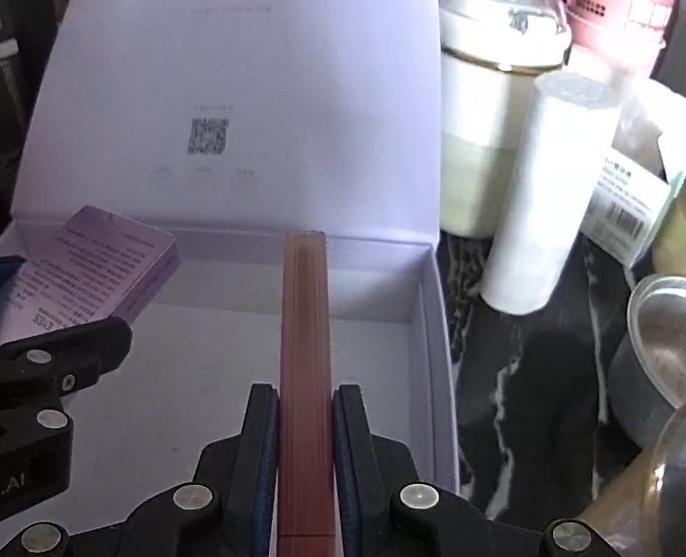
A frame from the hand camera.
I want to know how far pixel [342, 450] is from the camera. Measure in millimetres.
94 millimeters
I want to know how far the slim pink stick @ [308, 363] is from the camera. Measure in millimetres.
124 millimeters
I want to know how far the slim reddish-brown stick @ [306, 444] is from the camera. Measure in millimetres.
107 millimeters
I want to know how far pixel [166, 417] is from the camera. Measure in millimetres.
214 millimeters
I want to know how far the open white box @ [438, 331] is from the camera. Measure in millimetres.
199 millimeters
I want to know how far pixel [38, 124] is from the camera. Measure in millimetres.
232 millimeters
